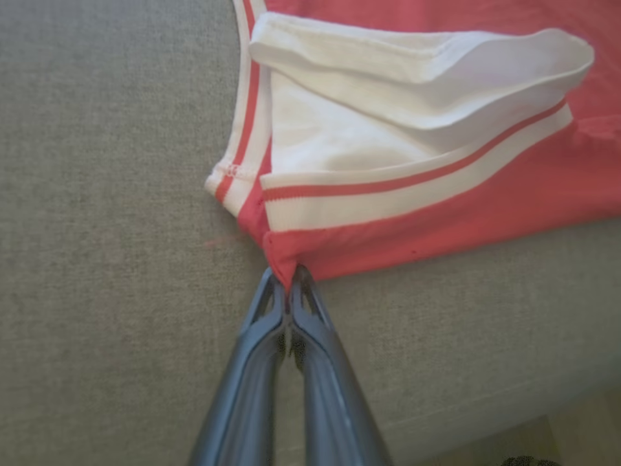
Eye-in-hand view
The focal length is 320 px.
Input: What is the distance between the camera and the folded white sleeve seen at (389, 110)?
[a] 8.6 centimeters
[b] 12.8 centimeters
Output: b
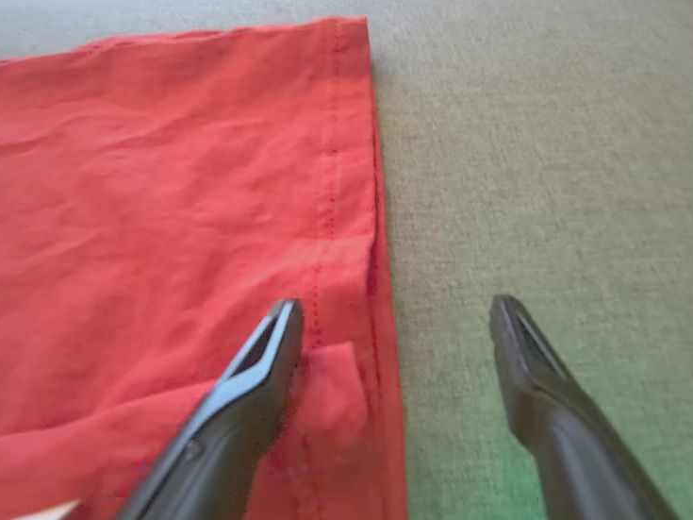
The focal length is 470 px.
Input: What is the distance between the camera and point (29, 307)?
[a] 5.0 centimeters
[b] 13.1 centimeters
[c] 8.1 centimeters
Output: b
